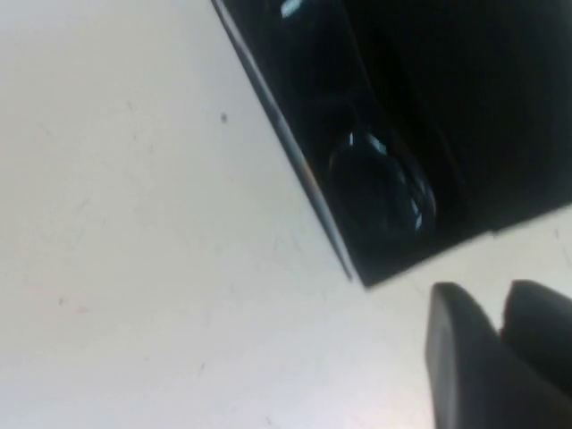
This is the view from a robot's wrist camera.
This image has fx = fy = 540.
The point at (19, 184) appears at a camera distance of 26.9 centimetres.
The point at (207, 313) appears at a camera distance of 27.9 centimetres.
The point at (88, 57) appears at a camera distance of 26.4 centimetres.
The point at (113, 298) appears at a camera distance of 27.6 centimetres.
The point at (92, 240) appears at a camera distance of 27.3 centimetres.
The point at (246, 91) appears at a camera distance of 27.0 centimetres.
